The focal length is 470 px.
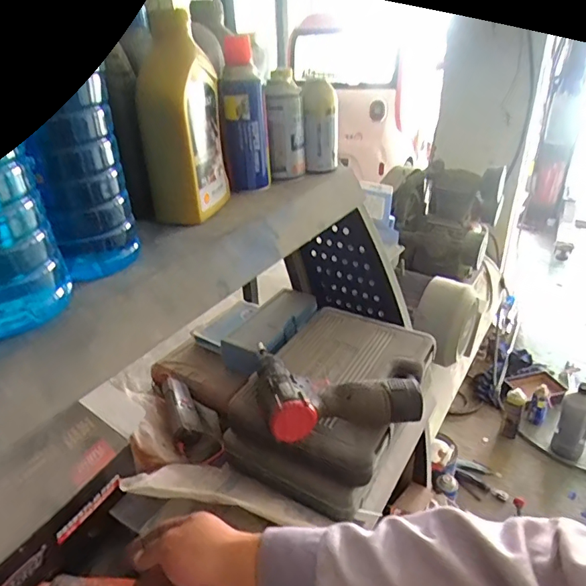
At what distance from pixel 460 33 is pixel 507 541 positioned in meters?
2.641

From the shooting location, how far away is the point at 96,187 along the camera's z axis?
42.2 cm

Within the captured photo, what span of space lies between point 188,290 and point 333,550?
0.263 m

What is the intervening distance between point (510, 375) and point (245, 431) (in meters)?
1.732

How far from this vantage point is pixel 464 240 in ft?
5.060

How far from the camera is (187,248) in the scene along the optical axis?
48.3cm

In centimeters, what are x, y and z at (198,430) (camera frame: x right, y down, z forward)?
(-14.1, 20.5, 69.9)

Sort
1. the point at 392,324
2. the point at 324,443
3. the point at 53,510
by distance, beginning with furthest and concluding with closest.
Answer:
the point at 392,324 → the point at 324,443 → the point at 53,510

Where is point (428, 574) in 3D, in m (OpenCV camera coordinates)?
(0.091, 0.190, 0.316)

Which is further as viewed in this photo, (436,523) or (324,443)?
(324,443)

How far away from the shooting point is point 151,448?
0.648 metres

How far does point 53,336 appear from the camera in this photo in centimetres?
36.2

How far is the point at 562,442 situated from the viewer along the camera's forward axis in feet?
5.520

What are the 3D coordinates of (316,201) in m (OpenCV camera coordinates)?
(0.033, -0.126, 0.646)

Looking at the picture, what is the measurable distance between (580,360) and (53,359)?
2.390 meters

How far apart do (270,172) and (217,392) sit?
36.3cm

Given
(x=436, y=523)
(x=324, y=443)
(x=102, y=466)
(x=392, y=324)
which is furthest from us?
(x=392, y=324)

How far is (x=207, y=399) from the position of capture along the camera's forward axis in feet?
2.538

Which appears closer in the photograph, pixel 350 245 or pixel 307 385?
pixel 307 385

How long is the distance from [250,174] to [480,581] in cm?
51.9

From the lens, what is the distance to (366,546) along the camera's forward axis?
35.0 cm

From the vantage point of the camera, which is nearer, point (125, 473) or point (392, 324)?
point (125, 473)

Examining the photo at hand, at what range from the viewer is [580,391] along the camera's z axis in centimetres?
161.4
